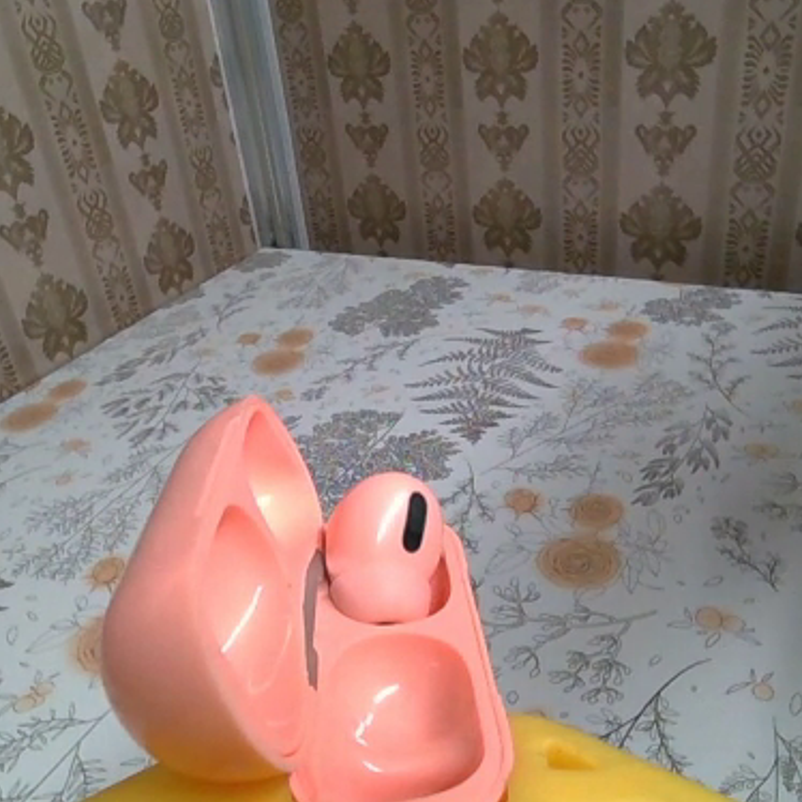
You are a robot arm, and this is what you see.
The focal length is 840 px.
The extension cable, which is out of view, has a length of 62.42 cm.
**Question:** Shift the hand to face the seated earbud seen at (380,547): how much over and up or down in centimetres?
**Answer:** Left: 0.2 centimeters and up: 1.8 centimeters.

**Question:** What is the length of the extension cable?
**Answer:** 62.42 cm

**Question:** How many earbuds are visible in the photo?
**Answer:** One

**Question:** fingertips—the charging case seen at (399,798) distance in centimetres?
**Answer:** 1.5 centimeters.

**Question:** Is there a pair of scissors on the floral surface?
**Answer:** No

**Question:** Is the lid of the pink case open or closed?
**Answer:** Open

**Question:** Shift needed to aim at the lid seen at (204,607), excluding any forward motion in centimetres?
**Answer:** Left: 1.6 centimeters and up: 3.1 centimeters.

